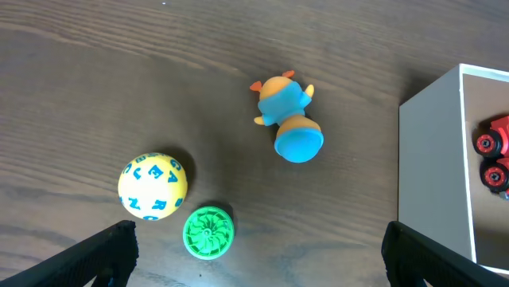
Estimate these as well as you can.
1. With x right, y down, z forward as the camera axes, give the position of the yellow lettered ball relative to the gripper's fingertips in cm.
[-9.3, 0.1, 14.0]
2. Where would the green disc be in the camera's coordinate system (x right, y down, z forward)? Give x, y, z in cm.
[-4.7, 8.8, 25.8]
